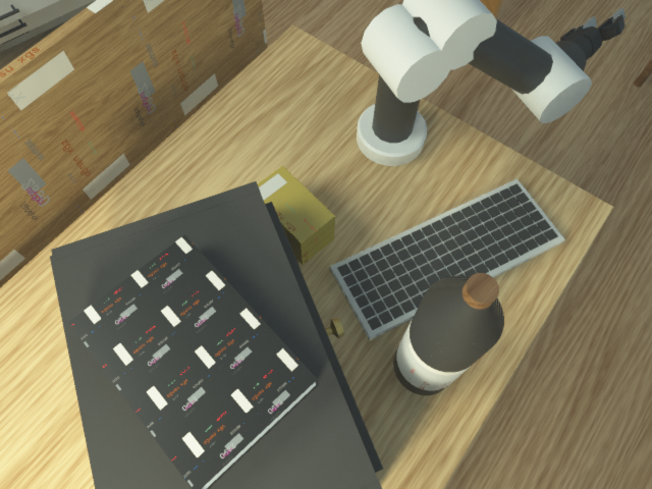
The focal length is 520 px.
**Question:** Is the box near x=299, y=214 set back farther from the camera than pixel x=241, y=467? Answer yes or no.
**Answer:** yes

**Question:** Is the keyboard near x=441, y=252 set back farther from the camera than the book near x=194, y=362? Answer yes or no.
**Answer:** yes

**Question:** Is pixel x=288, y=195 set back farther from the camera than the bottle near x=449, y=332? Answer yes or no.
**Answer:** yes

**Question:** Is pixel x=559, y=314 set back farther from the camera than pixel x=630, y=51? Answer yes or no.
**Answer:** no

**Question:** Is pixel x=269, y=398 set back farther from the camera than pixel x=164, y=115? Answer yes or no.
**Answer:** no

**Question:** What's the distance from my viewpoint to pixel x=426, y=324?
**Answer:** 0.538 m

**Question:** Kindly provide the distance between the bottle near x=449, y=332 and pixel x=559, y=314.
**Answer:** 1.097 m

